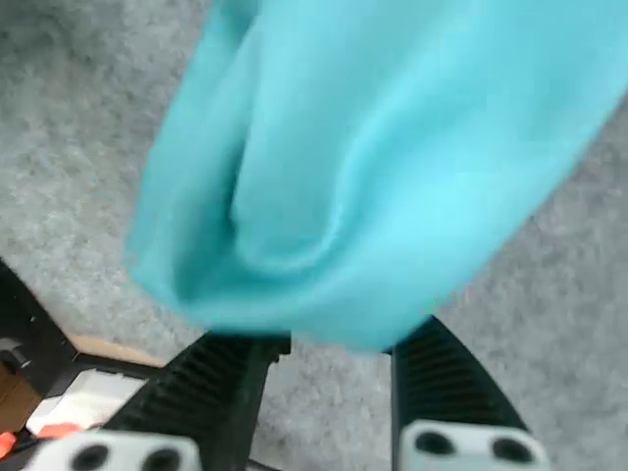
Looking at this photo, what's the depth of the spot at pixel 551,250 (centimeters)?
18 centimeters

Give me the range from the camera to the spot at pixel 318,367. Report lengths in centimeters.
23 centimeters

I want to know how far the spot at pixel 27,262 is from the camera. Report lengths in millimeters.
202 millimeters

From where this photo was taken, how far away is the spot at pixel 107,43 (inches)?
6 inches

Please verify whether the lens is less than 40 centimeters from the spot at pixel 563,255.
Yes

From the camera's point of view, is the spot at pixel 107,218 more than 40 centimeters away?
No

